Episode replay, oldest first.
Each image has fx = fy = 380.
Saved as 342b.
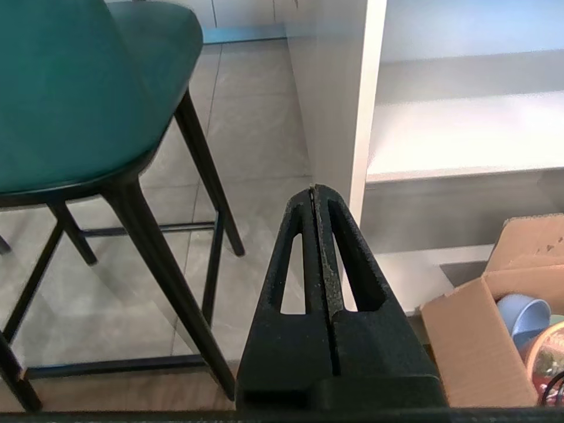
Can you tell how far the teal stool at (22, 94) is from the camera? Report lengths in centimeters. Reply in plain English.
The depth is 28.3cm.
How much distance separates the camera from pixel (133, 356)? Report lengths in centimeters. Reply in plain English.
Roughly 80.1cm from the viewpoint.
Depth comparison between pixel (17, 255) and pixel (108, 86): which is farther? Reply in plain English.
My answer is pixel (17, 255).
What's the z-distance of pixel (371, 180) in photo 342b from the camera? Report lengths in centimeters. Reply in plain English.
Roughly 48.3cm.
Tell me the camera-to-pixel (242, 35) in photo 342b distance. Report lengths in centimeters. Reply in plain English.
205.6cm or so.
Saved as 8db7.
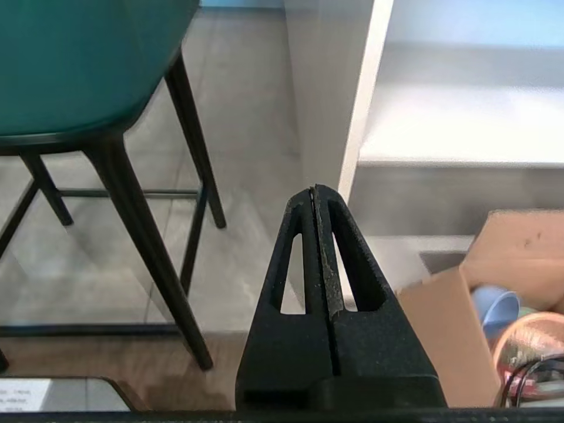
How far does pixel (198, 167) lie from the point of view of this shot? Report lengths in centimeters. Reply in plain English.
79.8cm, roughly.
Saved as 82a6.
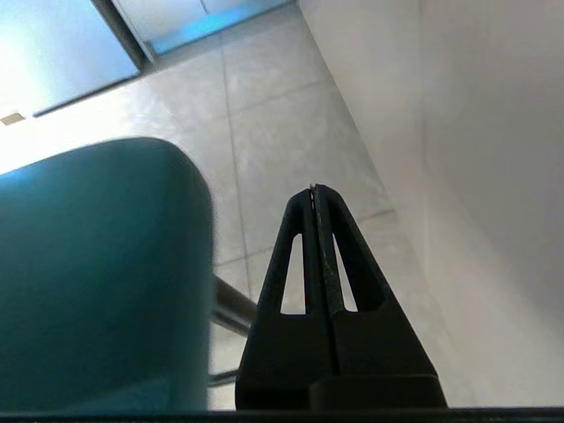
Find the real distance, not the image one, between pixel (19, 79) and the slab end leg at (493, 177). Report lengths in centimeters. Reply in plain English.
196.0cm
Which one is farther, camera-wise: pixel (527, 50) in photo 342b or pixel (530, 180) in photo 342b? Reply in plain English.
Pixel (530, 180) in photo 342b sits farther back.
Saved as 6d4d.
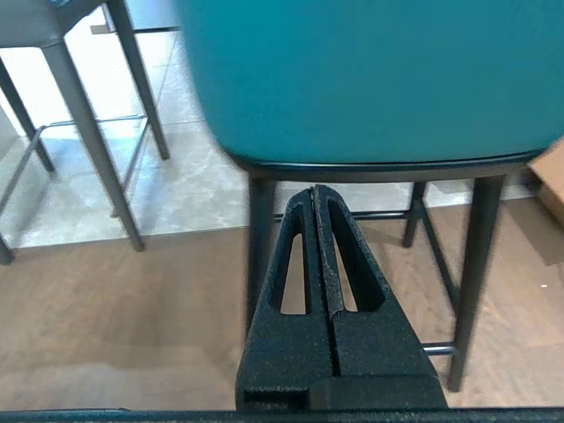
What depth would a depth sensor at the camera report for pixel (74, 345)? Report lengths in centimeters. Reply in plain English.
Roughly 80.6cm from the viewpoint.
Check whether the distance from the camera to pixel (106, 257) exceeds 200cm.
no
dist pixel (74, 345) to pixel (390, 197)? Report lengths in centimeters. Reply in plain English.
Best guess: 88.8cm.
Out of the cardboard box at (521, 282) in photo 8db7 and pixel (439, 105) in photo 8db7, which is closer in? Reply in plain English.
It looks like pixel (439, 105) in photo 8db7 is nearer.
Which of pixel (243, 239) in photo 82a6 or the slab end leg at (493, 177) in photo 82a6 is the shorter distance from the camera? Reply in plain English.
The slab end leg at (493, 177) in photo 82a6 is closer.
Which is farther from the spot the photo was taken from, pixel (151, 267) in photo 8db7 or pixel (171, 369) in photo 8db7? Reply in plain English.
That would be pixel (171, 369) in photo 8db7.
